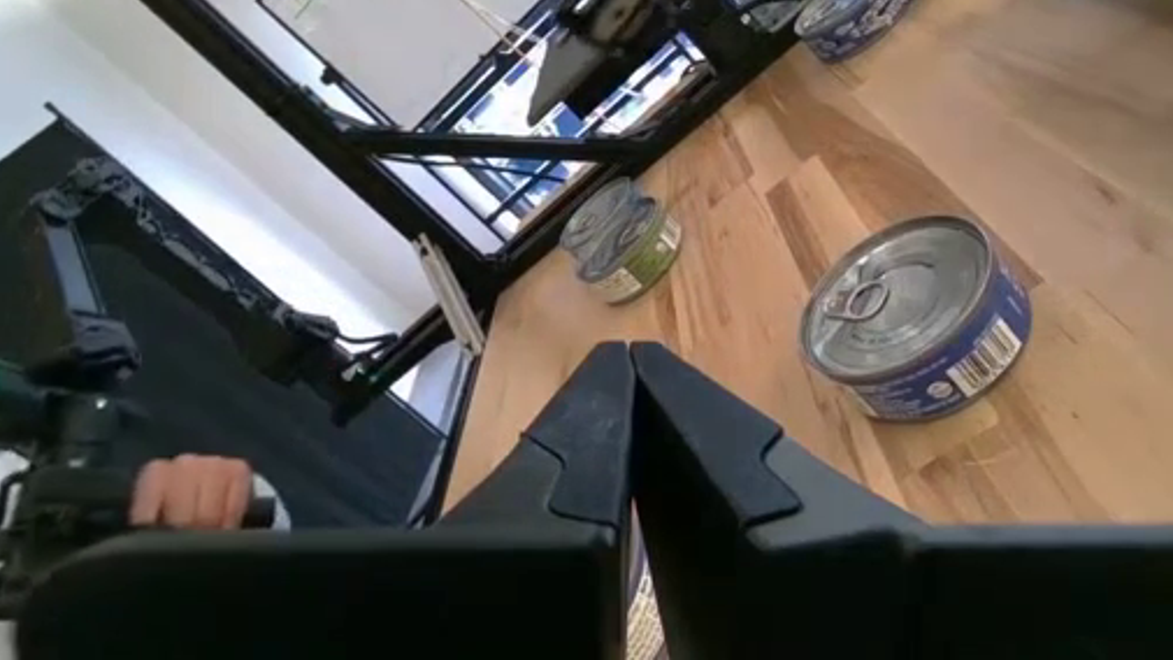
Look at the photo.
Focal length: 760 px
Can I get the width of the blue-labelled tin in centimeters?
about 8.0 centimeters
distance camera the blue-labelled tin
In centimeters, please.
about 28.6 centimeters
